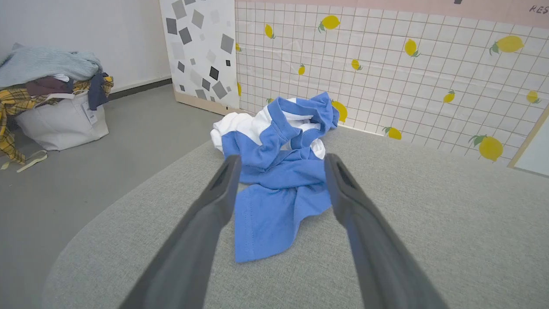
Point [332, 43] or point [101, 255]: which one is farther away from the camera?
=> In terms of distance to the camera, between point [332, 43] and point [101, 255] the larger belongs to point [332, 43].
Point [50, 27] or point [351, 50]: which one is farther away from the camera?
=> In terms of distance to the camera, between point [50, 27] and point [351, 50] the larger belongs to point [50, 27].
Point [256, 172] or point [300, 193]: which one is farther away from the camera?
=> In terms of distance to the camera, between point [256, 172] and point [300, 193] the larger belongs to point [256, 172].
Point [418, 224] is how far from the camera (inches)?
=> Point [418, 224] sits 10.3 inches from the camera.
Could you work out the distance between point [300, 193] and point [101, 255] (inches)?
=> The distance from point [300, 193] to point [101, 255] is 8.9 inches.
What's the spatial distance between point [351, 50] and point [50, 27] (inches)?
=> The straight-line distance between point [351, 50] and point [50, 27] is 62.7 inches.
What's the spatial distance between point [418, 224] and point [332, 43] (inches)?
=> The straight-line distance between point [418, 224] and point [332, 43] is 32.7 inches.
